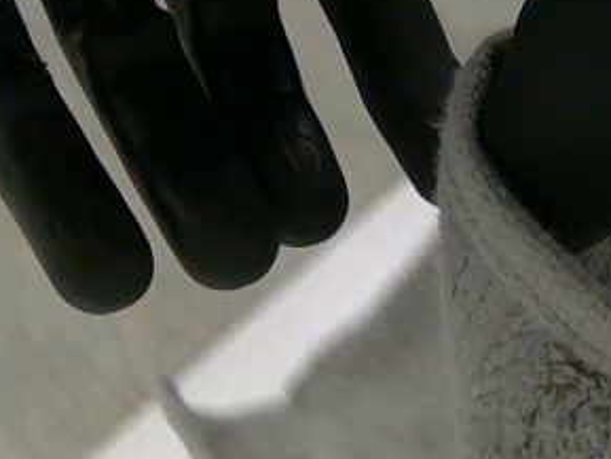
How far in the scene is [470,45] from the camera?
0.690 metres

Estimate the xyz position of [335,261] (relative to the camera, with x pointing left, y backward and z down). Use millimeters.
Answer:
(-20, -562, 22)

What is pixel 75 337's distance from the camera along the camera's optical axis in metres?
0.622

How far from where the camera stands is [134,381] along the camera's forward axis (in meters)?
0.635

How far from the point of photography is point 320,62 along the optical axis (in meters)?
0.656

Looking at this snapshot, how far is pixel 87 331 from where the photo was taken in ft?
2.046

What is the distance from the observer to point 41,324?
0.614 meters

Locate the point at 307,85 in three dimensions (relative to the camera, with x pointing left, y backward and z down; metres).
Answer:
(-0.002, -0.657, -0.111)

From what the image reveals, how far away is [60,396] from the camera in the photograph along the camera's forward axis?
62.2 centimetres

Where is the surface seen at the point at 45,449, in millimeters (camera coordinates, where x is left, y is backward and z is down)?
(197, -621, 167)

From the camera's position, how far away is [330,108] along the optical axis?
662 millimetres

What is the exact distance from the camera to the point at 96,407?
2.063 feet
